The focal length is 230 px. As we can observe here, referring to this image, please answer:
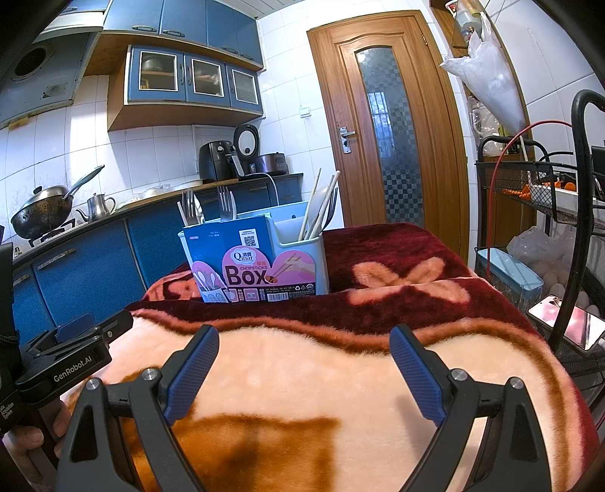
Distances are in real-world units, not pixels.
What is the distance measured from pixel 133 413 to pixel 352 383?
14.0cm

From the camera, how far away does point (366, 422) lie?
113 millimetres

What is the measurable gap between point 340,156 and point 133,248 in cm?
130.0

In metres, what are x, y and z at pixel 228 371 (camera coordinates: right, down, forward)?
(-0.065, 0.094, 0.177)

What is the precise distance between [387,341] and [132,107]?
4.290 feet

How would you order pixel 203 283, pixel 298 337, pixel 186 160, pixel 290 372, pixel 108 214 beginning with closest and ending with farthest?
pixel 290 372, pixel 298 337, pixel 203 283, pixel 108 214, pixel 186 160

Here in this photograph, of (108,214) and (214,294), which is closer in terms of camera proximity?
(214,294)

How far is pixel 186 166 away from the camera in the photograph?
4.296 ft

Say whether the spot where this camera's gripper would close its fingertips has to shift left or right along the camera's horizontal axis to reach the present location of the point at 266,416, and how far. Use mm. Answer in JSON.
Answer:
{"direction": "left", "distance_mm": 26}

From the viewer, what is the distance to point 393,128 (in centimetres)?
118.7

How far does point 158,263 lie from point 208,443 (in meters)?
0.786

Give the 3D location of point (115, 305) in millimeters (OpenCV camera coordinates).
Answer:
(-624, 143, 573)

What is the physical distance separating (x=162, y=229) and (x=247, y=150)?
42.36 inches

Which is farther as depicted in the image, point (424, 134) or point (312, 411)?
point (424, 134)

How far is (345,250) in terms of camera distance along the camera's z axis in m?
0.420

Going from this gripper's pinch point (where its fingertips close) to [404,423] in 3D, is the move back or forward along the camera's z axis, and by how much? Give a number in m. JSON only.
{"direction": "back", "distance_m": 0.025}

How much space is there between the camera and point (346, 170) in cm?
142.4

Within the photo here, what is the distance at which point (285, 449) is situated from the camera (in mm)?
104

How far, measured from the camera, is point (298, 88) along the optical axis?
1.331 m

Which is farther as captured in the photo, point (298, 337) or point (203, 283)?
point (203, 283)

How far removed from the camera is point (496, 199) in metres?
0.716

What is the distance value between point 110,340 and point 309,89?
5.733 feet

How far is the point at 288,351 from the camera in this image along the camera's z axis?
19.4 cm

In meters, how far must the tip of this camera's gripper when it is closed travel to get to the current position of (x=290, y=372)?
0.064

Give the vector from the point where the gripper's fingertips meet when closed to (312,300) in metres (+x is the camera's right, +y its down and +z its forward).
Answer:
(0.009, 0.007, 0.142)

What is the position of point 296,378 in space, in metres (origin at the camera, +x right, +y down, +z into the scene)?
(-0.005, 0.088, 0.162)

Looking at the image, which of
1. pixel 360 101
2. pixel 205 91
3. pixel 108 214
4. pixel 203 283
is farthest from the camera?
pixel 360 101
